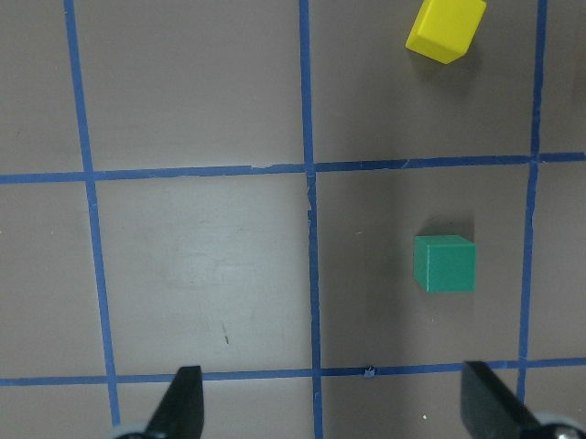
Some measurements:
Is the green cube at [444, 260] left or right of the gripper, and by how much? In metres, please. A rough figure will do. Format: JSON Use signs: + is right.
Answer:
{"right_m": 0.13}
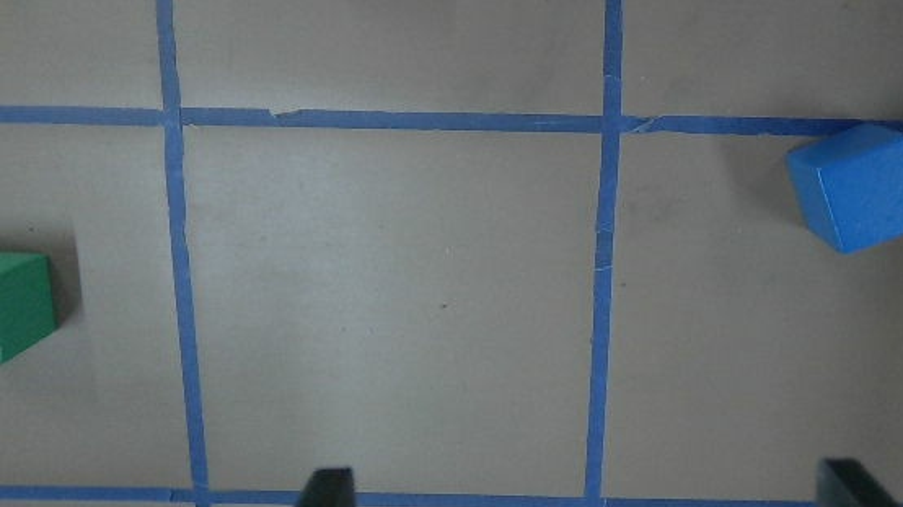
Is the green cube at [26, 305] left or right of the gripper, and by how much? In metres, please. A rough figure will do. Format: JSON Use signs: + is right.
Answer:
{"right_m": -0.29}
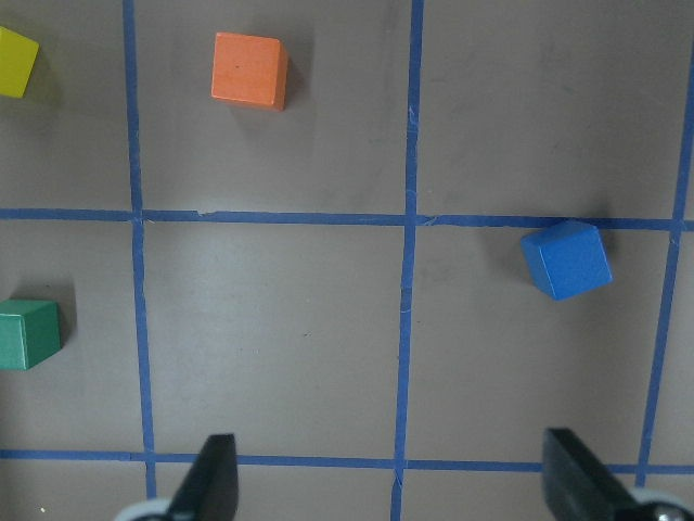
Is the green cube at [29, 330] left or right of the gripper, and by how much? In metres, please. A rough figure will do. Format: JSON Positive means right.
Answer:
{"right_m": -0.29}
